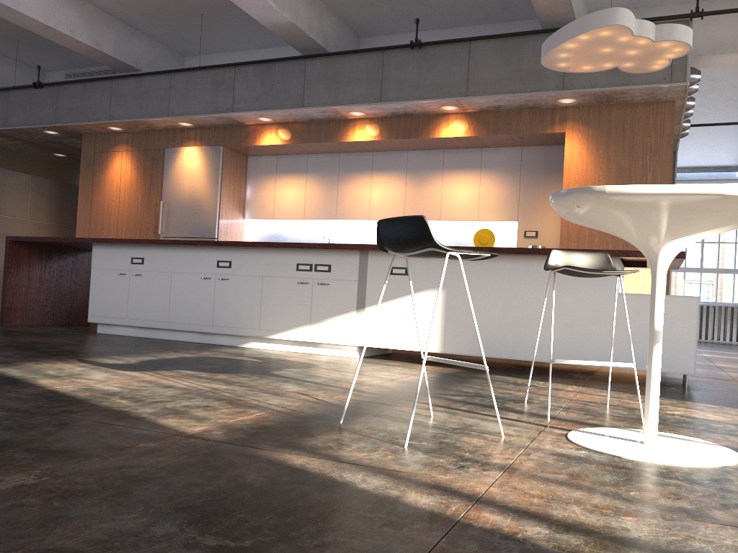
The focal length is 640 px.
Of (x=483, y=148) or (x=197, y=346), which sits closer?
(x=197, y=346)

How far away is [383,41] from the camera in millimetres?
8353

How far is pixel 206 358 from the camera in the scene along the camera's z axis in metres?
4.73

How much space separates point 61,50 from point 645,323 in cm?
928

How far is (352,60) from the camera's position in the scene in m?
7.34

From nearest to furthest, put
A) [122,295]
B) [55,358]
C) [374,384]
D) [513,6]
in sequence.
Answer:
[374,384]
[55,358]
[122,295]
[513,6]

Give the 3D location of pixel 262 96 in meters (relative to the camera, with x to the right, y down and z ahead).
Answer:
(-1.63, -2.37, 7.77)

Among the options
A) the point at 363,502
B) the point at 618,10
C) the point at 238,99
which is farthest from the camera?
the point at 238,99

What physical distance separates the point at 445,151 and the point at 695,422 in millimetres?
5479

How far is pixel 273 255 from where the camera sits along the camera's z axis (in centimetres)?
574

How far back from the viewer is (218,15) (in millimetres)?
8034

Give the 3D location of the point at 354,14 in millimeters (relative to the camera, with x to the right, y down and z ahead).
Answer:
(-515, -3367, 7788)

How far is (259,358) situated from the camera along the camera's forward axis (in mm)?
4905

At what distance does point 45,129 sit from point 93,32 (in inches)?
83.3

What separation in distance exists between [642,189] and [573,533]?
121 centimetres

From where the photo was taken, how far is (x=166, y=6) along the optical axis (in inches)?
309

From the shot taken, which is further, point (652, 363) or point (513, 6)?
point (513, 6)

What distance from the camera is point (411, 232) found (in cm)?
239

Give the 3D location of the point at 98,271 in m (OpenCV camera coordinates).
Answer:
(-3.03, -0.19, 6.50)

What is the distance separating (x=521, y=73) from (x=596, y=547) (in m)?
6.00

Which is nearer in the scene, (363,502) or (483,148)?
(363,502)

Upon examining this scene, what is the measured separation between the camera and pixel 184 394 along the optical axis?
120 inches

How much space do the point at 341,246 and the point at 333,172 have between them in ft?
11.3
